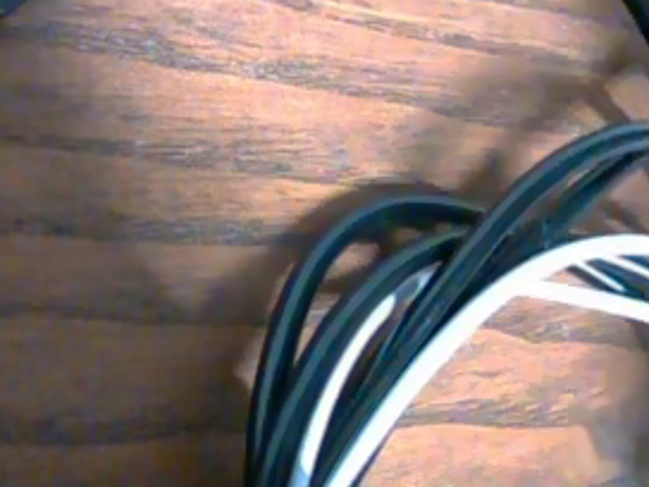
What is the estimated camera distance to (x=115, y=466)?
0.09m

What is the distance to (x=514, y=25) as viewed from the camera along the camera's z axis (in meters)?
0.14

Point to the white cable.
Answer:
(533, 273)

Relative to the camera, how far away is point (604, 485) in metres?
0.14

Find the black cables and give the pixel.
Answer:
(268,414)

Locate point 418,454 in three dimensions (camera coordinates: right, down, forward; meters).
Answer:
(0.014, 0.033, 0.119)

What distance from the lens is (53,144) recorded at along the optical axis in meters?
0.09

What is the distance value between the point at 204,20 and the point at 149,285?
0.118 ft

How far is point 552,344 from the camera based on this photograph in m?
0.14

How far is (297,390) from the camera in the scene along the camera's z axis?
98 mm

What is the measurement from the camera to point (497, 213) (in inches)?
4.34

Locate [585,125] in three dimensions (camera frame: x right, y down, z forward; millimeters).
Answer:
(47, -21, 147)

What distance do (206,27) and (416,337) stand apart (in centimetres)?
4.9

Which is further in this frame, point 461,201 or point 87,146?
point 461,201

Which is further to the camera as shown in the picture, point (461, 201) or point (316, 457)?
point (461, 201)

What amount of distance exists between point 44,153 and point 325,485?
0.05 meters

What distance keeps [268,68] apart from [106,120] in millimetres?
25

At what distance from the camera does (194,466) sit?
9.8cm

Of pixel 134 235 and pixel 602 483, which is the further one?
pixel 602 483
